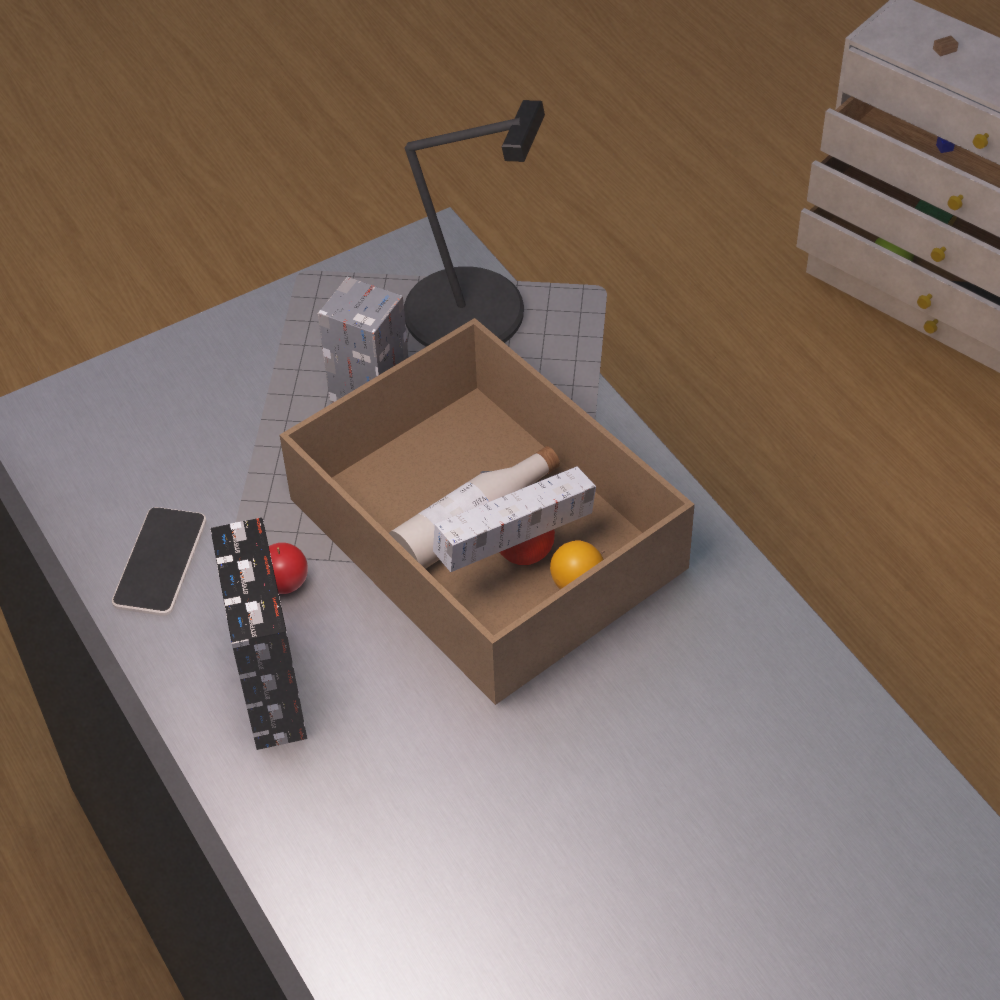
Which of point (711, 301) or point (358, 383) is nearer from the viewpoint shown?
point (358, 383)

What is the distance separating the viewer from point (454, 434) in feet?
7.741

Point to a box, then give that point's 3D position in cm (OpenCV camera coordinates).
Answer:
(360, 335), at (-16.8, -19.8, 223.2)

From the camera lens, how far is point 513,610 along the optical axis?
7.153 ft

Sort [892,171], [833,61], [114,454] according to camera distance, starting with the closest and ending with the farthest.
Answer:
[114,454] < [892,171] < [833,61]

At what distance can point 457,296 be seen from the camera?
2.470 meters

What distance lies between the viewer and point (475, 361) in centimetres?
237.2

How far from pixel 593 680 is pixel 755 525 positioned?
137.4cm

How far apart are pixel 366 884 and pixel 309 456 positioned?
0.517m

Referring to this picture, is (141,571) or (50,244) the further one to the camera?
(50,244)

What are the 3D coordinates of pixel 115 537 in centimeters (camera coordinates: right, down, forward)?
(-47.1, 4.6, 227.3)

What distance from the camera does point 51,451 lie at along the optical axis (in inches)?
93.12

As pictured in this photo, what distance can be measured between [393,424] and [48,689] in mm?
650

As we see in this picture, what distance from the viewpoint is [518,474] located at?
88.70 inches

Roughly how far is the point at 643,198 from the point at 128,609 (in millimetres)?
2123

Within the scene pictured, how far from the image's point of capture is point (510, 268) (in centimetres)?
389.2

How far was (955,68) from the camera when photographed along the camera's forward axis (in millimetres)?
3390

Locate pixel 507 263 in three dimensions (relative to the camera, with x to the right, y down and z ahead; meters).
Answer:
(0.016, -0.498, 3.902)
